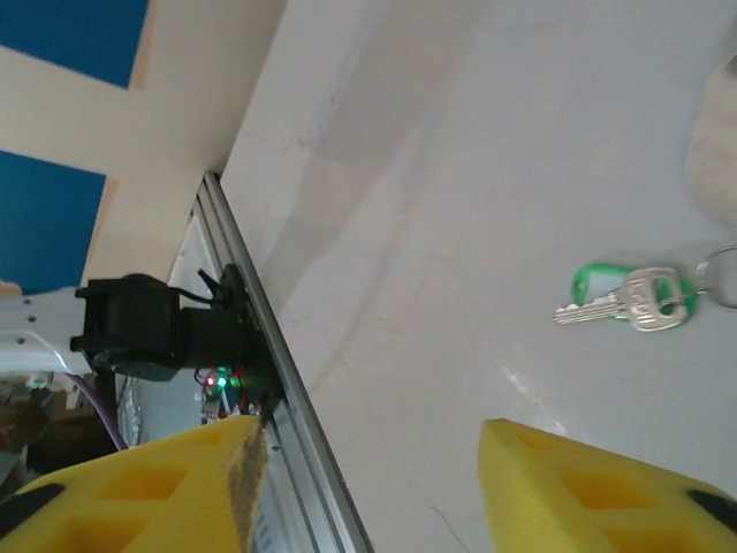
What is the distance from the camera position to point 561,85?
225 millimetres

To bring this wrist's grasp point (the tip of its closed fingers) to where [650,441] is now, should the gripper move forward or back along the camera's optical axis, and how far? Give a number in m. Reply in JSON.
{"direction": "forward", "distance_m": 0.078}

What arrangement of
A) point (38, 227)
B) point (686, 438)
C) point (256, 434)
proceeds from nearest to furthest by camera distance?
point (256, 434), point (686, 438), point (38, 227)

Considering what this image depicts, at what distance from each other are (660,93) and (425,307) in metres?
0.157

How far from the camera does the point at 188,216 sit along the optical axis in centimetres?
70.7

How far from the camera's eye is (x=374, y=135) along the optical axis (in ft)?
1.137

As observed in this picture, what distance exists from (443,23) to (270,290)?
0.279 metres

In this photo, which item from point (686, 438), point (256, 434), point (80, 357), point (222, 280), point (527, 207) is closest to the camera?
point (256, 434)

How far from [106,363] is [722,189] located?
41.3cm

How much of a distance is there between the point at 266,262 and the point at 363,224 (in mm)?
162

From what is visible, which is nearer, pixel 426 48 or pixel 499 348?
pixel 499 348

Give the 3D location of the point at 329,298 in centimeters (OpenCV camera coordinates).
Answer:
(-2.9, 1.8, 36.4)

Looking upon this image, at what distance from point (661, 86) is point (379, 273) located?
191 mm

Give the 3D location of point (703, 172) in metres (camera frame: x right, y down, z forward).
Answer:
(0.129, -0.040, 0.172)

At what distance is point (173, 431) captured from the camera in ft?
2.042

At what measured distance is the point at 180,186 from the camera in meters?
0.670

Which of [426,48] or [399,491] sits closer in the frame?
[399,491]

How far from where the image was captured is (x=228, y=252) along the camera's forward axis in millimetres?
558

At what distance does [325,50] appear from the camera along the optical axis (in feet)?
1.415

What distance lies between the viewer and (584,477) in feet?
0.231

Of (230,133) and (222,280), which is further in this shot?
(230,133)

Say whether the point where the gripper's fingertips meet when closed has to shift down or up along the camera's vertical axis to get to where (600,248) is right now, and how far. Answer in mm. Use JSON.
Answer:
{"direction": "up", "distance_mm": 46}

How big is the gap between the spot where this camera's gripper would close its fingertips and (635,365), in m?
0.138

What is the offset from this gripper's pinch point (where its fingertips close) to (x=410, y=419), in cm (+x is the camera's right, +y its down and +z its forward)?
(2.5, 5.3, 18.0)

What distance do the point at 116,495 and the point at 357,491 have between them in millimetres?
266

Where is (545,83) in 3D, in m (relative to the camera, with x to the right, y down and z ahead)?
(0.093, -0.100, 0.232)

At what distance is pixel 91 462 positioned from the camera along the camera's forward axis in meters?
0.071
